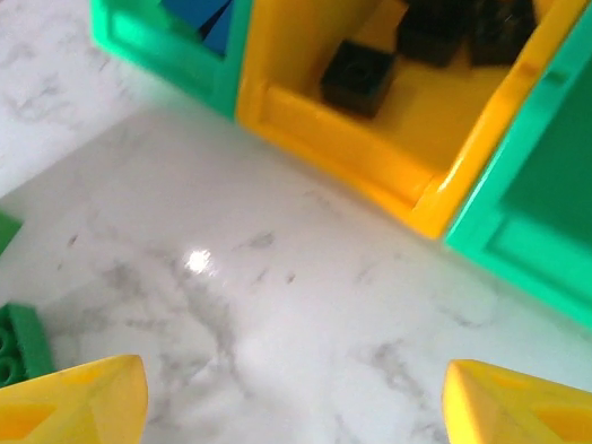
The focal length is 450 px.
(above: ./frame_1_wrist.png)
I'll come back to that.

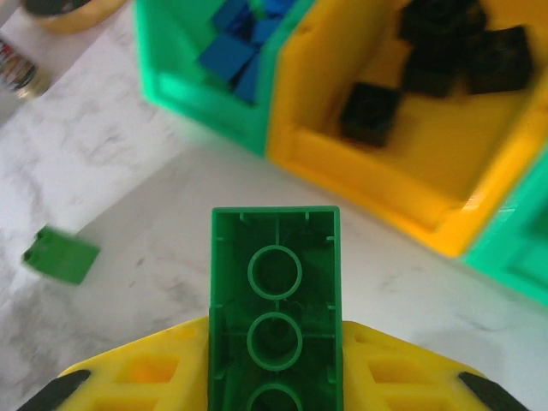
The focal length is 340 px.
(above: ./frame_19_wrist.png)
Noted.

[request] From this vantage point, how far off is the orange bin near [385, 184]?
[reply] About 17.2 centimetres.
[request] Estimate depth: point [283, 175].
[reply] About 23.8 centimetres.
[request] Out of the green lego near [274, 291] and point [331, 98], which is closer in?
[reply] The green lego near [274, 291].
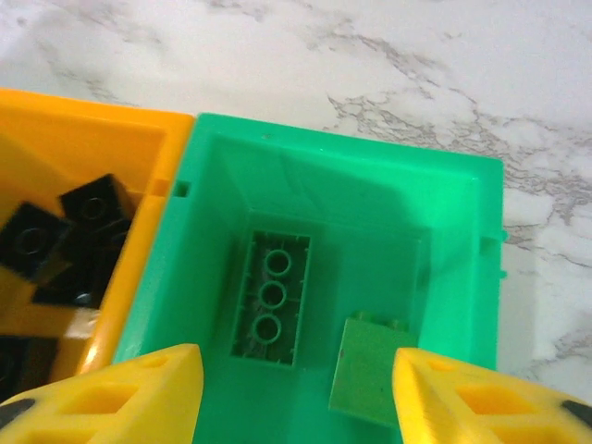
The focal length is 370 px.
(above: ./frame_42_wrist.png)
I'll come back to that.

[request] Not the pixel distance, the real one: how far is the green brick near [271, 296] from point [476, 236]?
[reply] About 10.3 centimetres.
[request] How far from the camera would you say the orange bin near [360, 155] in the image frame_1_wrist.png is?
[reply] About 20.2 centimetres.
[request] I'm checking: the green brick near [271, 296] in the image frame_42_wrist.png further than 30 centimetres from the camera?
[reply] Nope.
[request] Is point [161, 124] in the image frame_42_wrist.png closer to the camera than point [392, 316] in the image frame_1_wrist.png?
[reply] Yep.
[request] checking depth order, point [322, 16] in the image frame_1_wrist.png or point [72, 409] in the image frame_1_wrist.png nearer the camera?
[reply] Point [72, 409] in the image frame_1_wrist.png.
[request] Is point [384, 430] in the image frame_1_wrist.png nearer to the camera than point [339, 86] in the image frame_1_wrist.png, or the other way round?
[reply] Point [384, 430] in the image frame_1_wrist.png.
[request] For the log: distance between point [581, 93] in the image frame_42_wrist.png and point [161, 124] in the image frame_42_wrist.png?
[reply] About 25.5 centimetres.
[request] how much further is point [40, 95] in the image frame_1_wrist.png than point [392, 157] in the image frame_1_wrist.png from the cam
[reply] About 11.5 centimetres.
